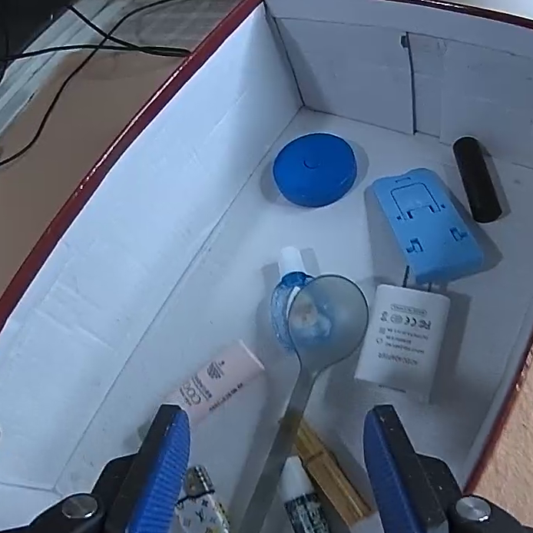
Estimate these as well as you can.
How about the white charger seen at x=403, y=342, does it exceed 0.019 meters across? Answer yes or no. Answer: yes
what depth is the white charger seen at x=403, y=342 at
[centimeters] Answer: 20.3 centimeters
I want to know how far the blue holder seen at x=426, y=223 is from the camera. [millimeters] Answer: 233 millimeters
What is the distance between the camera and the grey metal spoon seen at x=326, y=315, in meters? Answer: 0.212 meters
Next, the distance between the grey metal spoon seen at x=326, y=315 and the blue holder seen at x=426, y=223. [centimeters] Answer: 7.4 centimeters
